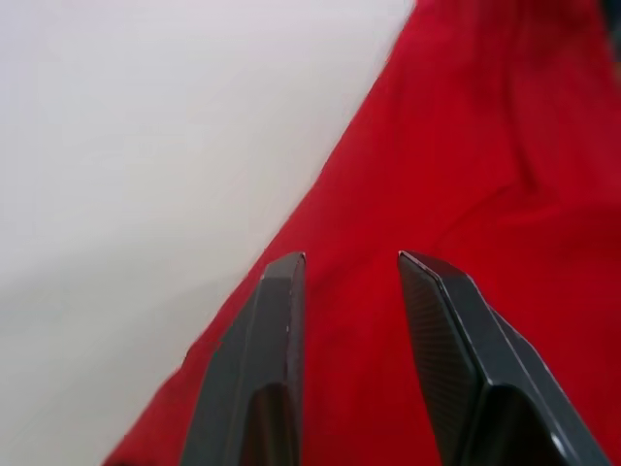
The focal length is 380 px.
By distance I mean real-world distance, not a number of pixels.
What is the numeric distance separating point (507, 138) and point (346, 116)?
89 millimetres

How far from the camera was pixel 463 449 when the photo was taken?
0.208 feet

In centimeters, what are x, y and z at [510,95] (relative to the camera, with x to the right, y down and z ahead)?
(11.8, -8.0, 22.2)

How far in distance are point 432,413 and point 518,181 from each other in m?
0.161

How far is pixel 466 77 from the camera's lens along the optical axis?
0.222 metres

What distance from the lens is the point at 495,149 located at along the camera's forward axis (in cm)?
20.4

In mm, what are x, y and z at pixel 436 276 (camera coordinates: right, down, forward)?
(24, 8, 74)

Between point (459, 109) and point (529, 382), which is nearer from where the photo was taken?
point (529, 382)

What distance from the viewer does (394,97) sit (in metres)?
0.205

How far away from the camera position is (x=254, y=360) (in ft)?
0.199

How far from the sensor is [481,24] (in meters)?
0.236

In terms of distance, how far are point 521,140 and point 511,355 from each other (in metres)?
0.184

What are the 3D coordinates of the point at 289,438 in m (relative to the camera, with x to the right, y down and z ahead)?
(-0.003, 0.033, 0.060)

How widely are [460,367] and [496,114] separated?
0.643 feet

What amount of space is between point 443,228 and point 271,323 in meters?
0.127

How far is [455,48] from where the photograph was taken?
227 millimetres

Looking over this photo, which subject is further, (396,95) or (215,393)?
(396,95)

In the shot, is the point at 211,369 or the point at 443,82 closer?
the point at 211,369

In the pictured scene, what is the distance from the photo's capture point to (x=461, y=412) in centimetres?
6.2

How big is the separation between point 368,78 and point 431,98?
4.9 centimetres

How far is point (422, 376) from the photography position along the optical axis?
8.0cm
